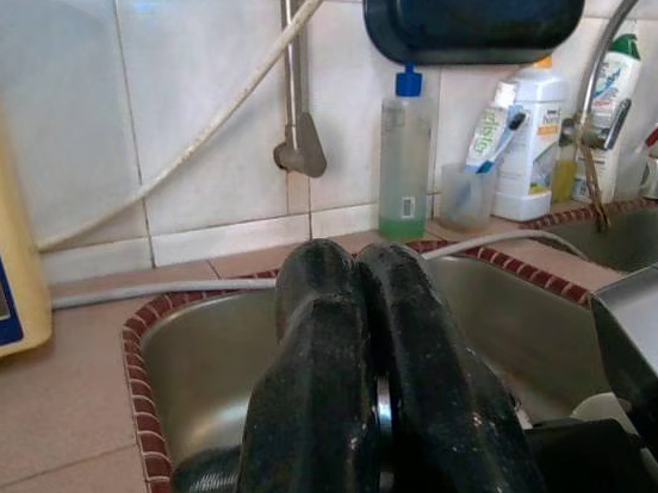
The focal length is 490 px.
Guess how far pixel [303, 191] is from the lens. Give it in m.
0.574 metres.
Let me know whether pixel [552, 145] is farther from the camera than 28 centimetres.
Yes.
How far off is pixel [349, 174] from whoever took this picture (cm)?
59.8 centimetres.
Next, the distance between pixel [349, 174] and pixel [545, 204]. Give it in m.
0.290 metres.
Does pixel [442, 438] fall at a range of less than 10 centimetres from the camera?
Yes.
